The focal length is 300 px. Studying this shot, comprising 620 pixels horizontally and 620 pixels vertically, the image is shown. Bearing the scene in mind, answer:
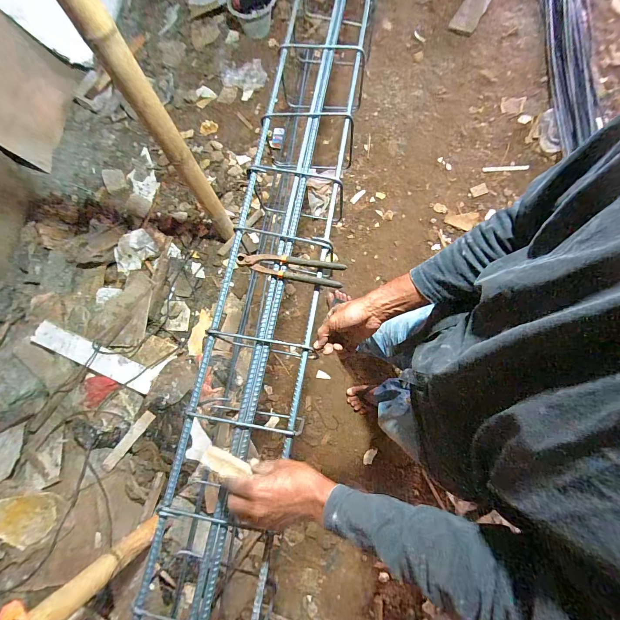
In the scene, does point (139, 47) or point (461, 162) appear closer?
point (461, 162)

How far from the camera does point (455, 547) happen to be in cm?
32.5

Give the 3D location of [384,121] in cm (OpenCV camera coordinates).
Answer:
(35.9, -91.1, 145.9)

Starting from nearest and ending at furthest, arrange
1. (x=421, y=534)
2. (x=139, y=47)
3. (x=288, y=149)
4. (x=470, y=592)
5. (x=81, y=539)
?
(x=470, y=592)
(x=421, y=534)
(x=81, y=539)
(x=288, y=149)
(x=139, y=47)

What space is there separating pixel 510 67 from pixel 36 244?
99.08 inches

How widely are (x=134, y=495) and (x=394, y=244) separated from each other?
149.6 centimetres

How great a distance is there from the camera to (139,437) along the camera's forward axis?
3.985ft

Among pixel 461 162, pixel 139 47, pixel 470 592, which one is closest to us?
pixel 470 592

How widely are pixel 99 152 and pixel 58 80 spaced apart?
377 millimetres

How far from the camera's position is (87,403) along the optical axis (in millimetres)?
1245

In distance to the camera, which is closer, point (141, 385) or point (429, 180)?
point (141, 385)

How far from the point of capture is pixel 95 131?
167.4cm

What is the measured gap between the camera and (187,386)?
1281 millimetres

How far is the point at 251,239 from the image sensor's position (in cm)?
144.9

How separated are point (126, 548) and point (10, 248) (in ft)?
4.903

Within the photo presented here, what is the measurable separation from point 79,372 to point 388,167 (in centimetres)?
167.4

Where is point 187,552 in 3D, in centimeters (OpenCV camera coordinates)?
(-50.3, 99.6, 123.7)

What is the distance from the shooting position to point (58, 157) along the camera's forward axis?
1.592 meters

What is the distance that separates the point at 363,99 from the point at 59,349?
1.848 m

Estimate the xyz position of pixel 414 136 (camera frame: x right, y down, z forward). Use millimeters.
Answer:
(514, -852, 1485)

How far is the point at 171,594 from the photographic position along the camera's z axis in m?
1.165

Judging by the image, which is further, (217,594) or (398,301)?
(217,594)

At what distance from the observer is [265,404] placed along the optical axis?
1.316 m
